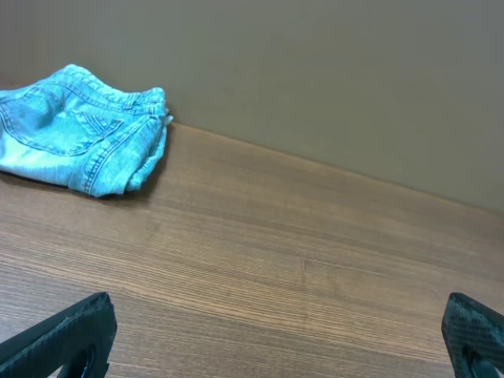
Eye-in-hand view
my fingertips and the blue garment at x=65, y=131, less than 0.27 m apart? no
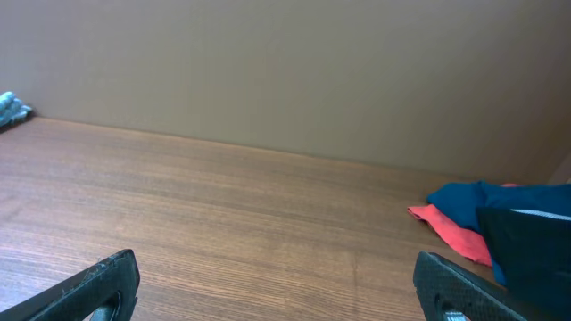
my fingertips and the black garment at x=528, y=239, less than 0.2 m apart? no
